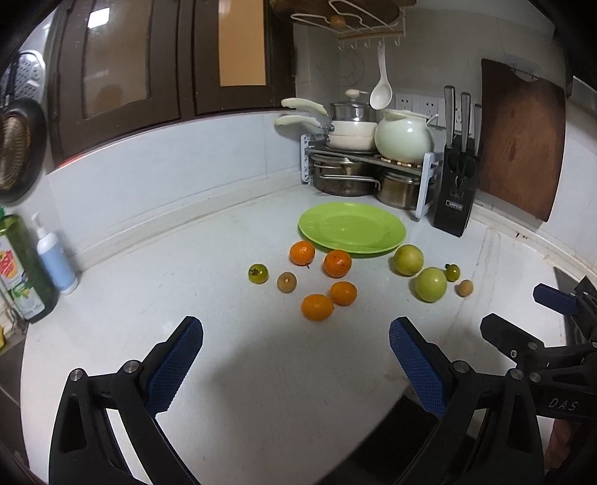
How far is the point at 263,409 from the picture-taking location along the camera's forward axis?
18.2 centimetres

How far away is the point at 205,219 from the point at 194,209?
0.037 metres

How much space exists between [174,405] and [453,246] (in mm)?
543

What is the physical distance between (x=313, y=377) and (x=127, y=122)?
0.634 meters

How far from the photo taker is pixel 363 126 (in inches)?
21.14

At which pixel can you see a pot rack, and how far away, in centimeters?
(427, 186), 44.4 centimeters

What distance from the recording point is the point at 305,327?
269 millimetres

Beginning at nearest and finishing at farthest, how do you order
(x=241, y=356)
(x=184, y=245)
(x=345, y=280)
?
(x=241, y=356) < (x=345, y=280) < (x=184, y=245)

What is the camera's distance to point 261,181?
2.091 ft

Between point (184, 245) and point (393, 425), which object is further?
point (184, 245)

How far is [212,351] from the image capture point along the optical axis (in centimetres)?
23.9

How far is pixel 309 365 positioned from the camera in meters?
0.224

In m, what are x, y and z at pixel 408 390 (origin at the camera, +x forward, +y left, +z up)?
(0.187, -0.117, -0.142)

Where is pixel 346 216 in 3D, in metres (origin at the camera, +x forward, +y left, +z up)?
(0.515, -0.116, 0.084)

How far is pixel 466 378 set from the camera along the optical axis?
0.054m

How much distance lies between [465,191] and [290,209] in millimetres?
428

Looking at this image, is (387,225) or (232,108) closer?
(387,225)

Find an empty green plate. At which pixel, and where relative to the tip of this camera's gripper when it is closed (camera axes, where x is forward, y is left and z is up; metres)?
(352, 228), offset (0.335, -0.117, 0.086)

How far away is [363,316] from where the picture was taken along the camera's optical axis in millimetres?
278

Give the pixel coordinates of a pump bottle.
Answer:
(56, 257)
